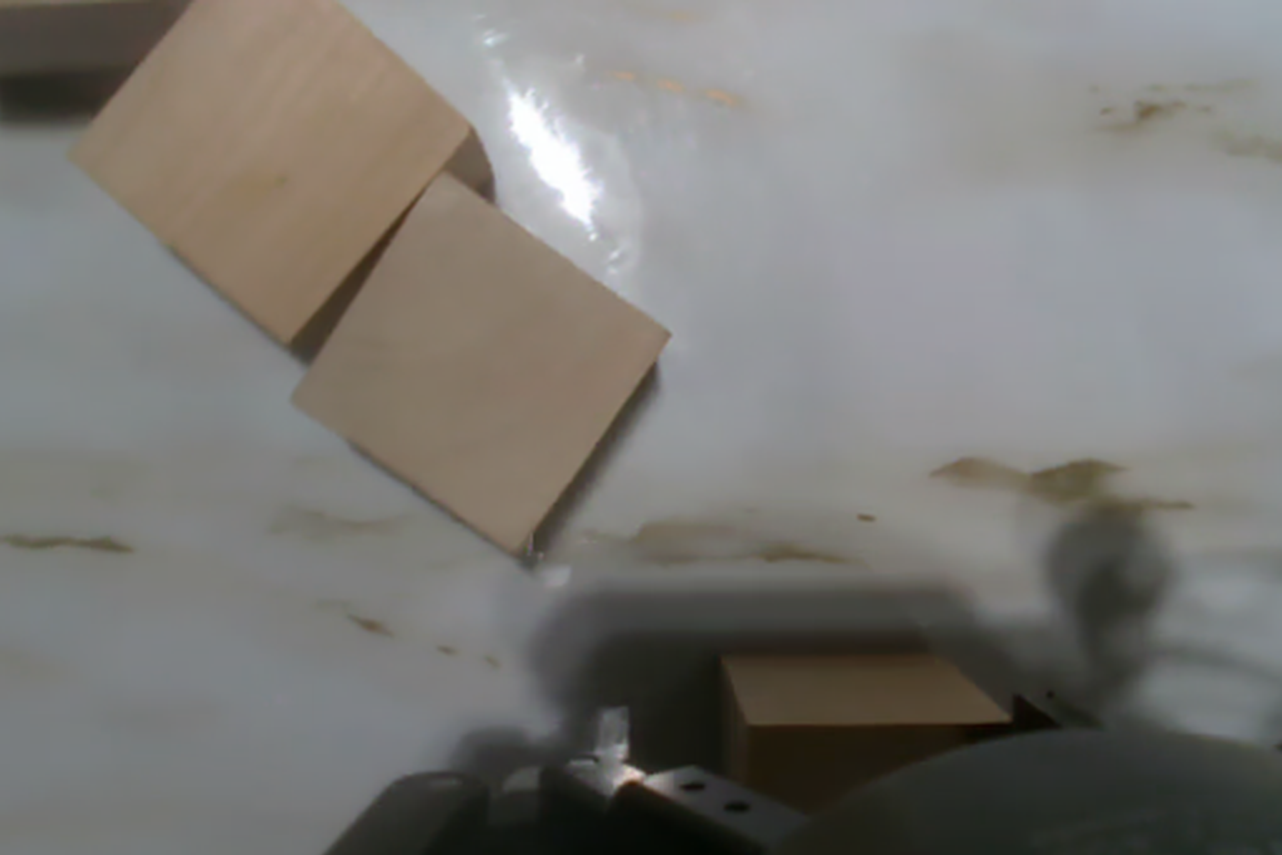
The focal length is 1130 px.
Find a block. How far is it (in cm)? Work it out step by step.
Location: (488, 355)
Endpoints: (365, 284), (595, 447)
Apparent size = sqrt((595 - 365)^2 + (447 - 284)^2) = 282 px
Physical size: about 4.8 cm
Distance from the camera = focal length * physical size / apparent size = 1130 * 4.8 / 282 = 19.2 cm
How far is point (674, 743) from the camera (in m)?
0.253
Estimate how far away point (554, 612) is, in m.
0.250
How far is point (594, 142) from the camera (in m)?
0.243
